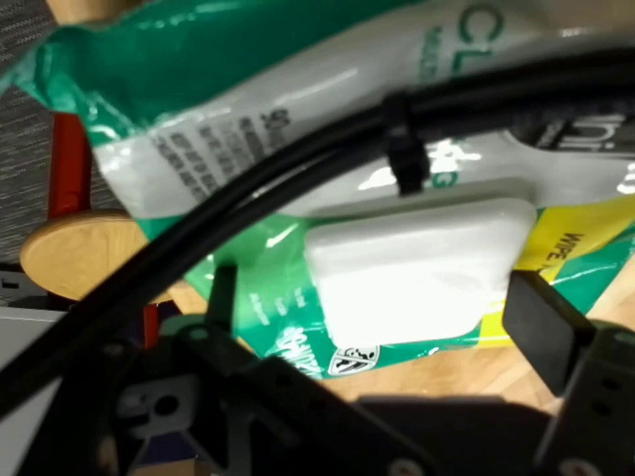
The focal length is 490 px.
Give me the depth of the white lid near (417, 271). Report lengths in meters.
The camera is 0.145 m from the white lid near (417, 271).
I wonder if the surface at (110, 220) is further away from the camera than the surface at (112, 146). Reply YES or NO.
YES
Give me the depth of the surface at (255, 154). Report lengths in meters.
Approximately 0.104 m.
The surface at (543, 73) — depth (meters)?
It's roughly 0.089 m from the lens.
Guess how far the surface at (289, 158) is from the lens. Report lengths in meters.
Roughly 0.100 m from the viewpoint.
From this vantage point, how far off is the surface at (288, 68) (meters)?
That's 0.089 m.
